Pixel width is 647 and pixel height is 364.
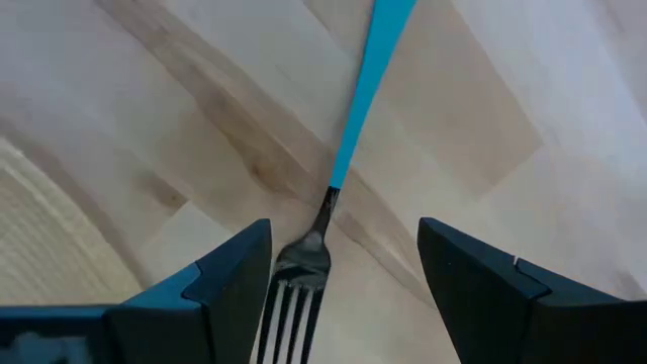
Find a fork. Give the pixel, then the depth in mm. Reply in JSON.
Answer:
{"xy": [304, 265], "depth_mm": 152}

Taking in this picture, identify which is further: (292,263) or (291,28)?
(292,263)

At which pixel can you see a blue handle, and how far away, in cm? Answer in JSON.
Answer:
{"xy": [366, 85], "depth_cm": 13.4}

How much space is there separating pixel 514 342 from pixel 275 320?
0.395ft

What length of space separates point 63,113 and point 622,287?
0.980 ft

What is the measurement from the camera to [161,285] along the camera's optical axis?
2.51 inches

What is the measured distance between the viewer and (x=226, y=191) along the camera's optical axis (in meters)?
0.141

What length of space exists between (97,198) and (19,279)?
0.049m

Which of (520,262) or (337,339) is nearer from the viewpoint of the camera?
(520,262)

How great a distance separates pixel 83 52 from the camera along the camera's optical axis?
0.389ft

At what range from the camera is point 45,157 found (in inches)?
4.91

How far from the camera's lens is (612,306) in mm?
46

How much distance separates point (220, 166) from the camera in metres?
0.137

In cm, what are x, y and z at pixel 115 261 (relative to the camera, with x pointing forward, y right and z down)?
(13.8, -8.7, 3.4)

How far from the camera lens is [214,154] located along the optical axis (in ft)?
0.445

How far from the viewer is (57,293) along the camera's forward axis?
141 mm

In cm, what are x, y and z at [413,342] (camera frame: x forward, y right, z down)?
(18.1, 5.1, 9.0)

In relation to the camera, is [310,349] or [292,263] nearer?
[292,263]

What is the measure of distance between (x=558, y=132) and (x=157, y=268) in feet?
0.643
